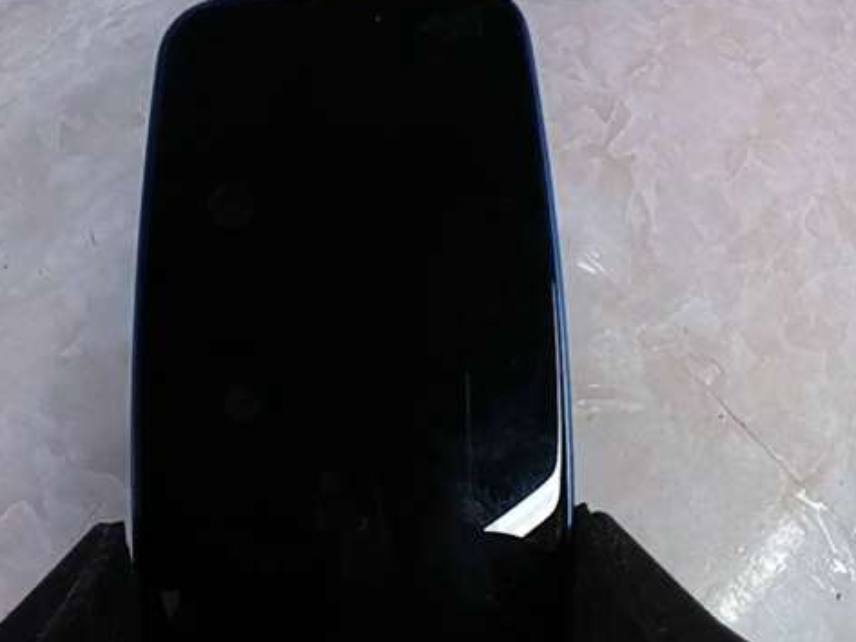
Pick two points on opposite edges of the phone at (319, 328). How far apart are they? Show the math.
Physical span ~ 7.1 cm
Endpoints: (136, 328), (563, 328)
Span in pixels = 563 - 136 = 427 px
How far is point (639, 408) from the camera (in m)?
0.163
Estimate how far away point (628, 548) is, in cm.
7.8
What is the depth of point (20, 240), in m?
0.217
